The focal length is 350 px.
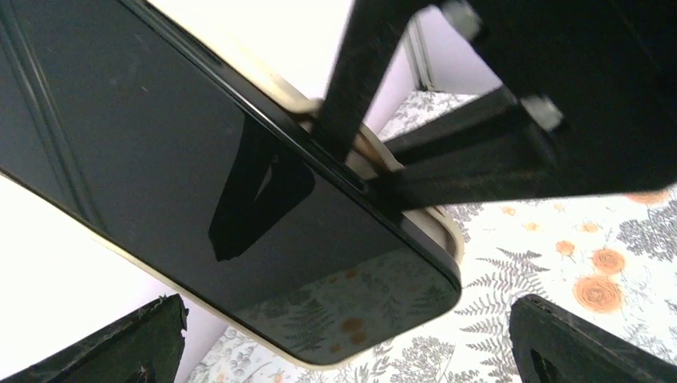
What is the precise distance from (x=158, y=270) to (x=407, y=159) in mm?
82

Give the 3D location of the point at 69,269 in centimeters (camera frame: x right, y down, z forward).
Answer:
(-27.3, 8.0, 34.5)

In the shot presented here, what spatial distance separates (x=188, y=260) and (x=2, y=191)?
312 mm

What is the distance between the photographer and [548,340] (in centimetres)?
7.7

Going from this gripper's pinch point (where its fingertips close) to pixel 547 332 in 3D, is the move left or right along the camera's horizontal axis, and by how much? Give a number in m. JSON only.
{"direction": "right", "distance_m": 0.045}

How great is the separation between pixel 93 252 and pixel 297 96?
38.1 centimetres

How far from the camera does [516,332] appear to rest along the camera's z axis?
0.299 feet

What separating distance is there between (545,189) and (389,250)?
38 mm

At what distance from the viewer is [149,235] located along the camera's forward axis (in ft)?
0.323

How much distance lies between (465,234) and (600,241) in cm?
14.3

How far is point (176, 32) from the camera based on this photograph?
69mm

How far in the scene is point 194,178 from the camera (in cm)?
8.6

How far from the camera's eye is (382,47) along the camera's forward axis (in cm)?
5.8

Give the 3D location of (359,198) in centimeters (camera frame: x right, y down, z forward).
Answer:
(0.5, 0.2, 8.2)

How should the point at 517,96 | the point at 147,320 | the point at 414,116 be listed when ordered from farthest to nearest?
the point at 414,116 → the point at 147,320 → the point at 517,96

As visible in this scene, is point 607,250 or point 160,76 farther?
point 607,250

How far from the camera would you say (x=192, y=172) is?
85 mm

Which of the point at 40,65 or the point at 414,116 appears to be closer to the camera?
the point at 40,65

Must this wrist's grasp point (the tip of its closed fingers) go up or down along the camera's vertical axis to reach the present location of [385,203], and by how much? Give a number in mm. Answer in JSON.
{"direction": "up", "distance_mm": 31}

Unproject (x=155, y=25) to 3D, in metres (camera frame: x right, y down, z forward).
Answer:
(-0.036, -0.033, 0.067)

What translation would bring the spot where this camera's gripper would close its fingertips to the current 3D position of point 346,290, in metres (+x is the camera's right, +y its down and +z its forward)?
(0.000, -0.006, 0.004)

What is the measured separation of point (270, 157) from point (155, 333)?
0.050 m

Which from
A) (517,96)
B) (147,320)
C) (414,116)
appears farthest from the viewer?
(414,116)

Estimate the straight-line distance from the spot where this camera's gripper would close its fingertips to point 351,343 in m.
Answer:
0.025

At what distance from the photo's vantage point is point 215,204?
89 millimetres

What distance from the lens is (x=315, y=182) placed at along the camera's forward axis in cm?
8.1

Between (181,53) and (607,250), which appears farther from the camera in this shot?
(607,250)
